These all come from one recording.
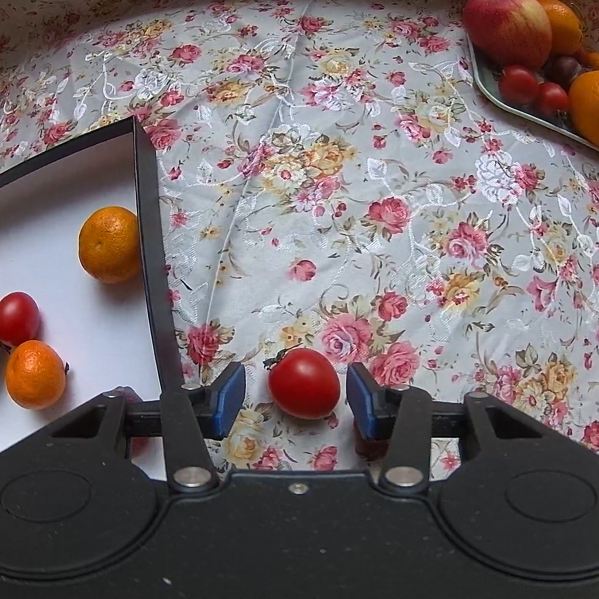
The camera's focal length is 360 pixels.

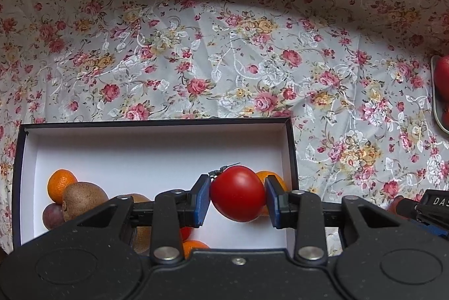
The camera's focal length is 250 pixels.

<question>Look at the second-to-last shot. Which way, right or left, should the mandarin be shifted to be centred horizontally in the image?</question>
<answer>right</answer>
